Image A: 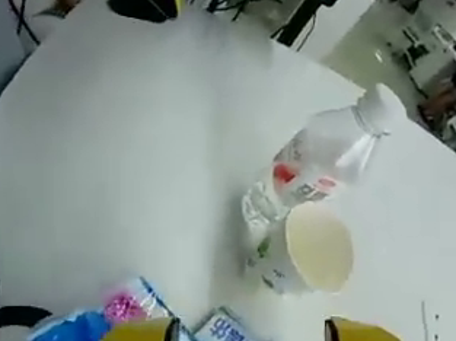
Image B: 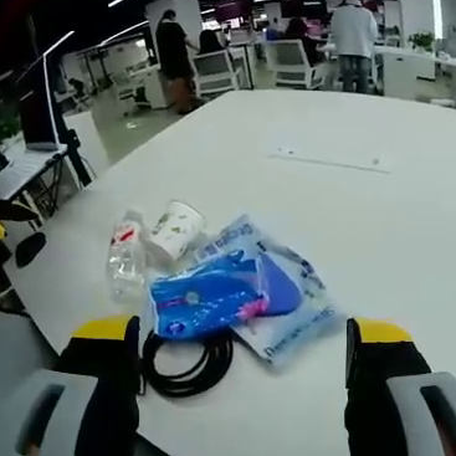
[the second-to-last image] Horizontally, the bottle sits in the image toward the right.
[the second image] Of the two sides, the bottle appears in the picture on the left.
